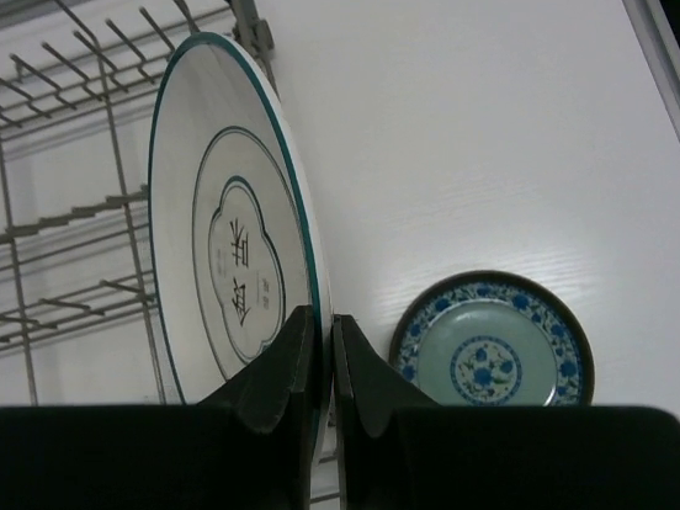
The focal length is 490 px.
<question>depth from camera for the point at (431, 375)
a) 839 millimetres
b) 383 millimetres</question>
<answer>b</answer>
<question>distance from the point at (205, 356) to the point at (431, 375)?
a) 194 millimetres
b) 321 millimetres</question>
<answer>a</answer>
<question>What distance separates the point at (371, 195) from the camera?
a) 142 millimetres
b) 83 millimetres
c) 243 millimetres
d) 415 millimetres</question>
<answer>d</answer>
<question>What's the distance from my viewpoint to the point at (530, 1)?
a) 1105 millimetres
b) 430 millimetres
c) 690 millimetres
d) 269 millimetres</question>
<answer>b</answer>
